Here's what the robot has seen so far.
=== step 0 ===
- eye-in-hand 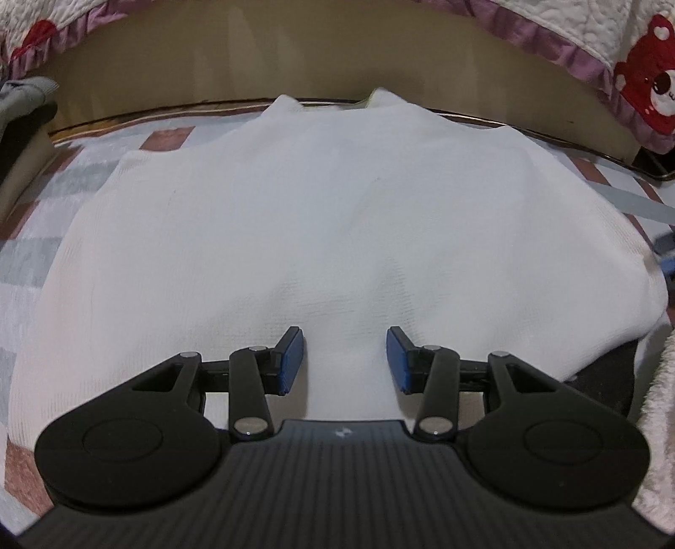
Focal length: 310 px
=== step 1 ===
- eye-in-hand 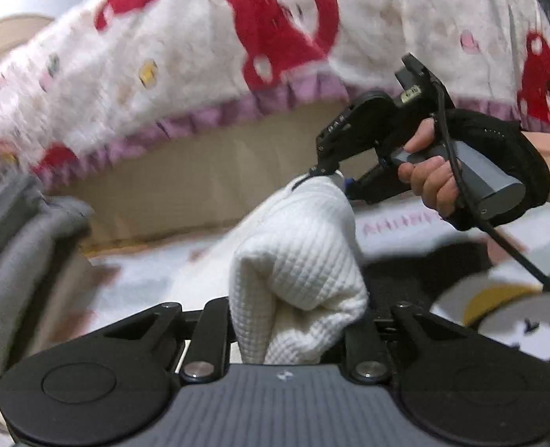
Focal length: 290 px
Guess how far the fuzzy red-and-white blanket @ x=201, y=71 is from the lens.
0.437 m.
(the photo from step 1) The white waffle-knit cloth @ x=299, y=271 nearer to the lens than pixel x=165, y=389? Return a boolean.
False
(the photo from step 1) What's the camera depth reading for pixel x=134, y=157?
0.508 m.
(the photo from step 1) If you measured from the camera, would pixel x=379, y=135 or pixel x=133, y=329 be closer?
Pixel x=133, y=329.
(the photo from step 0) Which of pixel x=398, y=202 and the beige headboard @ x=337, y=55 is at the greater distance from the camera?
The beige headboard @ x=337, y=55.
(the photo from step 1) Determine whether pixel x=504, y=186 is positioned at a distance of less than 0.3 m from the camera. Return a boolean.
True
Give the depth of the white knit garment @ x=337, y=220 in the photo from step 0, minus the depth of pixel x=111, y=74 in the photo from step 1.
-0.204 m.
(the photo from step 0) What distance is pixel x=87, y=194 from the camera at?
0.270 m.
